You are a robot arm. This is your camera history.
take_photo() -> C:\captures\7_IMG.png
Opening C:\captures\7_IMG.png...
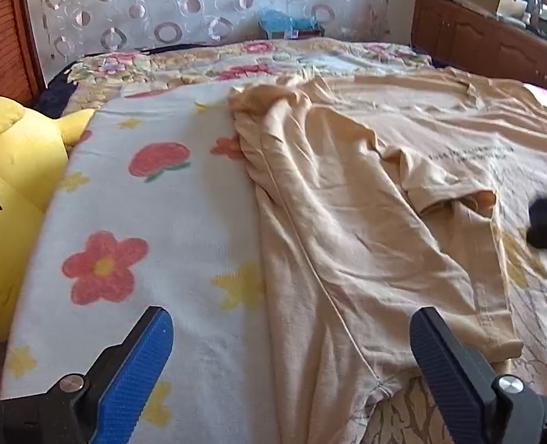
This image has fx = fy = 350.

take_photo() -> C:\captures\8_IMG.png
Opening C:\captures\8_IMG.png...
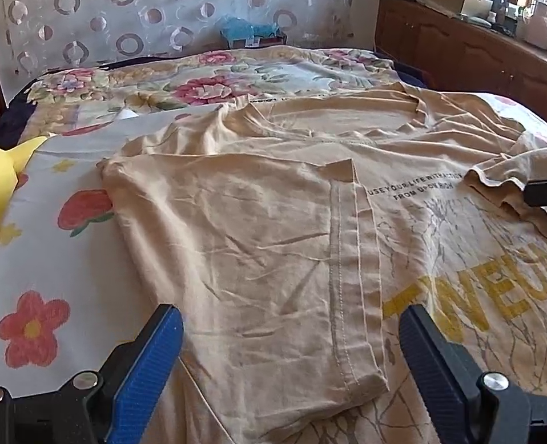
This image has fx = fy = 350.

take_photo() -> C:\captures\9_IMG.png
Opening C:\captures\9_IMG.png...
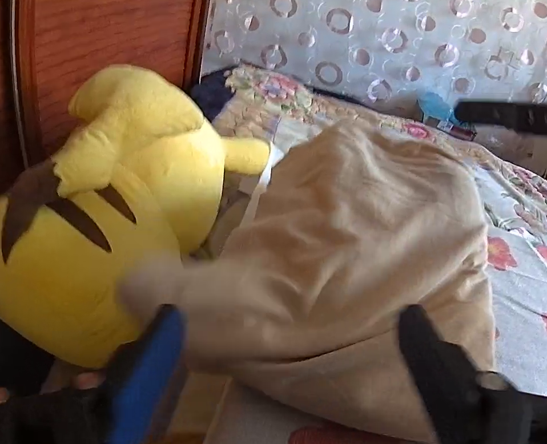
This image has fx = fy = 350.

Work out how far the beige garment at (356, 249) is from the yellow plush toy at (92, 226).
I get 23.7 centimetres.
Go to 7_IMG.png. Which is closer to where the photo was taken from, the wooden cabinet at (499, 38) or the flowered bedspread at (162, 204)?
The flowered bedspread.
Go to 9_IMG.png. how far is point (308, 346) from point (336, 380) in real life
roughly 1.8 centimetres
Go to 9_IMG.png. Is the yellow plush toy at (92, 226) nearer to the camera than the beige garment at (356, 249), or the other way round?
The beige garment is closer to the camera.
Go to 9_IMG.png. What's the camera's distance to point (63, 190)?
The camera is 27.7 centimetres from point (63, 190).
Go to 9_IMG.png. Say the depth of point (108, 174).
Estimated at 30.6 centimetres.
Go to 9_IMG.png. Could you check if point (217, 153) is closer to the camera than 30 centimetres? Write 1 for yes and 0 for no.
0
